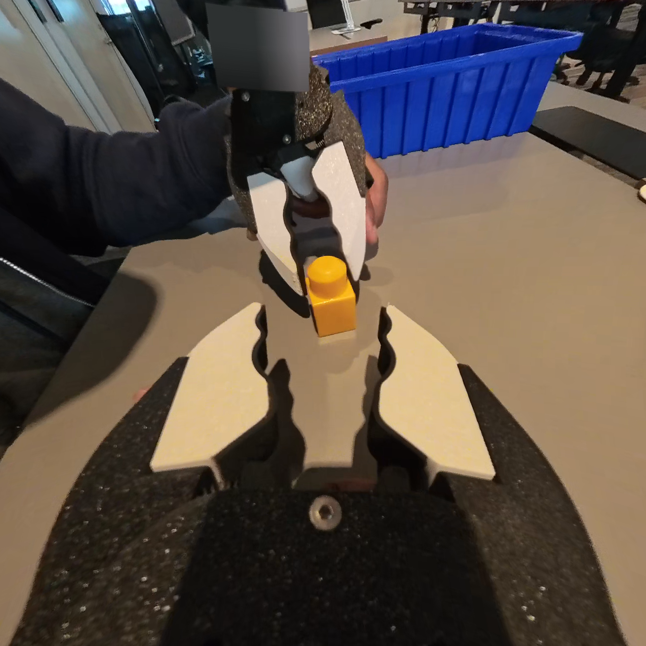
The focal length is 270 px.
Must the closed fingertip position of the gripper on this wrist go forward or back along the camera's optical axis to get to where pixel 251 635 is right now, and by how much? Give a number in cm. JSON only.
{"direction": "back", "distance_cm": 10.7}

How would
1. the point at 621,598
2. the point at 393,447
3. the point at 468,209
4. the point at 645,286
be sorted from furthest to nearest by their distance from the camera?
the point at 468,209
the point at 645,286
the point at 621,598
the point at 393,447

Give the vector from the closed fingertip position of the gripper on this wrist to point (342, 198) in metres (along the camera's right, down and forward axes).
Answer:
(0.013, -0.078, 0.042)

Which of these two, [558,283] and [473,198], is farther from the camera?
[473,198]

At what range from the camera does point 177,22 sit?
1.933 meters

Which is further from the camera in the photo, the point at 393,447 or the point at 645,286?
the point at 645,286

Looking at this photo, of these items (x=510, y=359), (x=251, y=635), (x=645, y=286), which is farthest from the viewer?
(x=645, y=286)

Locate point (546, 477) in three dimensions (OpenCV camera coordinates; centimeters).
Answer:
(5.0, 3.5, 6.1)

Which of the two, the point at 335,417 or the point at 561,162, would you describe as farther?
the point at 561,162

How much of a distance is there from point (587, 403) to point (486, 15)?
3.610 metres

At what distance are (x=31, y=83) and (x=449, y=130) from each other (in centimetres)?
297.7

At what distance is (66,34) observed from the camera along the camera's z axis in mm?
2135

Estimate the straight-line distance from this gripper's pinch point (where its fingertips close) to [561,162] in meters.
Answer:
0.413

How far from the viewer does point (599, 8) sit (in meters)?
1.514

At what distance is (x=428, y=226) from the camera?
0.969ft

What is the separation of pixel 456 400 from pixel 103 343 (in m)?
0.291

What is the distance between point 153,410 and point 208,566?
43 millimetres

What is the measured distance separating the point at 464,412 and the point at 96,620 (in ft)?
0.270

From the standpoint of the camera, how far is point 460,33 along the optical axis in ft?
1.641

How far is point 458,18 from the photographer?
2.653 meters

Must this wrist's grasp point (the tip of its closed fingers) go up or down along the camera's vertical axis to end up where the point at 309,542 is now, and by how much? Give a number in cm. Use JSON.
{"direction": "down", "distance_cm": 4.6}

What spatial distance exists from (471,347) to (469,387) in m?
0.128

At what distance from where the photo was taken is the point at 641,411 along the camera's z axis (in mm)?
155

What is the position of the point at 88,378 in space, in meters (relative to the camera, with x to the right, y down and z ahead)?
(-0.193, 0.046, 0.223)

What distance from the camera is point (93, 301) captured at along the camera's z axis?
288 mm

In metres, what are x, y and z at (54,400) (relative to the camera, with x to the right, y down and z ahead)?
(-0.211, 0.061, 0.213)

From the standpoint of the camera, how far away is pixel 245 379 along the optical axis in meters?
0.083
